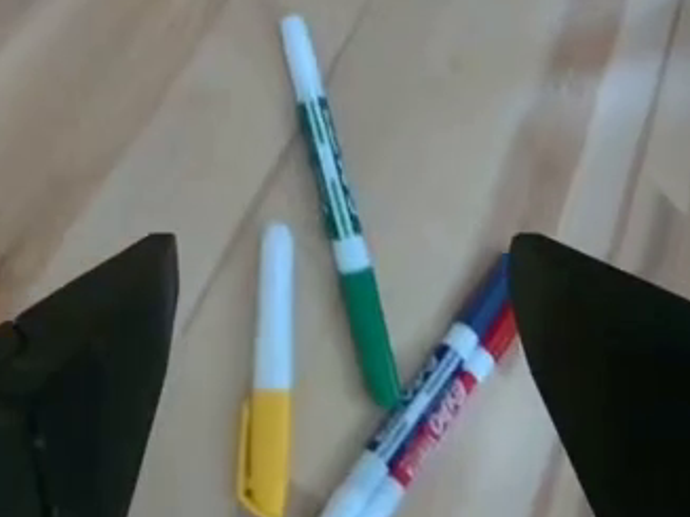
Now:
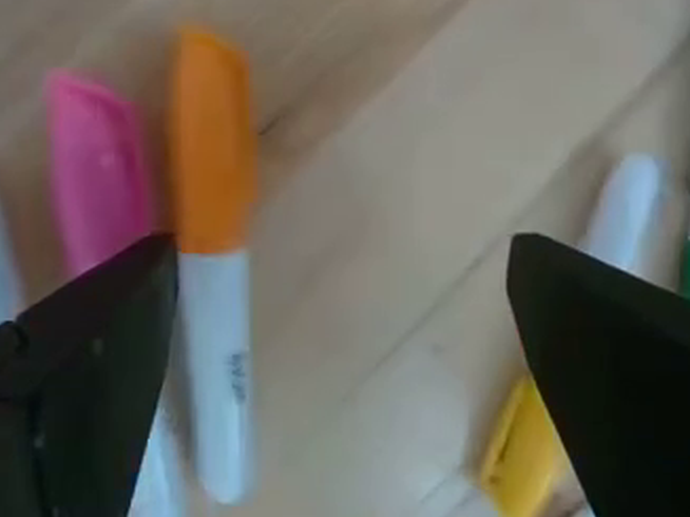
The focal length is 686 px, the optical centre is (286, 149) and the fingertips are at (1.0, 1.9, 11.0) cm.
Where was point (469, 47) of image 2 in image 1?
[134, 180]
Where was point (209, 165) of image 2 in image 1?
out of view
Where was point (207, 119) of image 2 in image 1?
out of view
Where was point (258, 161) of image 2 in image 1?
out of view
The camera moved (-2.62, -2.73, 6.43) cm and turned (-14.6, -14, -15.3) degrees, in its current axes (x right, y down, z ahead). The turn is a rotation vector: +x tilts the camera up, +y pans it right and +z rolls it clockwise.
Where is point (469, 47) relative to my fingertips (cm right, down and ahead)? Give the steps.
In image 1: (134, 180)
Lens distortion: small
Corrected for the turn = (134, 180) rotated by (14.6, 14, 15.3) degrees = (322, -14)
Shift in x = 322 - 469 = -147 px
Pixels from centre = 322 - 286 = 36 px
Depth = (focal length · move right - pixels from centre · move ahead) / shift = (686 · (-2.62) - 36 · 6.43) / (-147) = (-1797.32 - 231.48) / (-147) = -2028.8 / (-147) = 13.8 cm
Right of the camera = (x - centre x) · depth / focal length = (469 - 286) · 13.8 / 686 = 3.7 cm
Down from the camera = (y - centre y) · depth / focal length = (47 - 149) · 13.8 / 686 = -2.1 cm
From the fingertips = (right, down, depth) - fingertips = (3.7, -2.1, 13.8) - (1.0, 1.9, 11.0) = (2.7, -4.0, 2.8) cm
Between the fingers? no
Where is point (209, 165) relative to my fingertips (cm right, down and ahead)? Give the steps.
In image 1: out of view, so can't triangulate
Estimated depth ≈ 11.4 cm
Right of the camera = (x - centre x) · depth / focal length = (209 - 286) · 11.4 / 686 = -1.3 cm
Down from the camera = (y - centre y) · depth / focal length = (165 - 149) · 11.4 / 686 = 0.3 cm
From the fingertips = (right, down, depth) - fingertips = (-1.3, 0.3, 11.4) - (1.0, 1.9, 11.0) = (-2.3, -1.6, 0.4) cm
Between the fingers? maybe
